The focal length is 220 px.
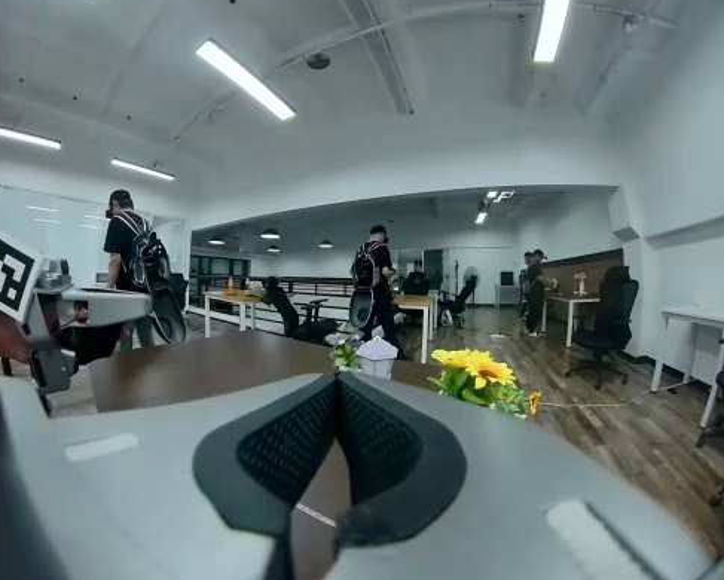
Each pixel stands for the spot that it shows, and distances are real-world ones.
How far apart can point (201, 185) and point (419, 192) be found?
500.4 centimetres

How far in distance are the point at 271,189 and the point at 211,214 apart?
1837 millimetres

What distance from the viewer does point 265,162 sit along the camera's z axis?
348.4 cm

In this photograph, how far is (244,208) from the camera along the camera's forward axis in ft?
12.36

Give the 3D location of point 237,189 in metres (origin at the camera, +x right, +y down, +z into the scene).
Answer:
(-2.491, -1.983, 3.779)

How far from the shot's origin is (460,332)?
4.04 metres

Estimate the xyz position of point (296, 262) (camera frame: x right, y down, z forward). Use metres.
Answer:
(-1.556, -0.643, 5.146)

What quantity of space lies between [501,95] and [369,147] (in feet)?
6.51

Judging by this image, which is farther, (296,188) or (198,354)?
(296,188)

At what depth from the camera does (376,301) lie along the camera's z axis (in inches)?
99.88

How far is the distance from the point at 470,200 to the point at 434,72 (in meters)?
3.36

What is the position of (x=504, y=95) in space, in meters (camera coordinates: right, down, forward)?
(1.960, -2.447, 2.054)

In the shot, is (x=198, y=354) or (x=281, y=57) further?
(x=281, y=57)

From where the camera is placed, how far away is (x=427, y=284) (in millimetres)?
3921

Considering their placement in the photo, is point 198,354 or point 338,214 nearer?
point 198,354

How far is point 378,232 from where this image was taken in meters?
2.68

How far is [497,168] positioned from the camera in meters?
2.28

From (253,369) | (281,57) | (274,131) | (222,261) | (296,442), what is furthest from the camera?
(222,261)

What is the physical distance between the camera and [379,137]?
108.87 inches

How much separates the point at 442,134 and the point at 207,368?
3.32 m

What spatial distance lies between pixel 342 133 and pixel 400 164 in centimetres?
111.4

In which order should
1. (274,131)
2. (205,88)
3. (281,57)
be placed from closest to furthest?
(281,57) < (205,88) < (274,131)

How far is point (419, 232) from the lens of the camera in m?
5.21
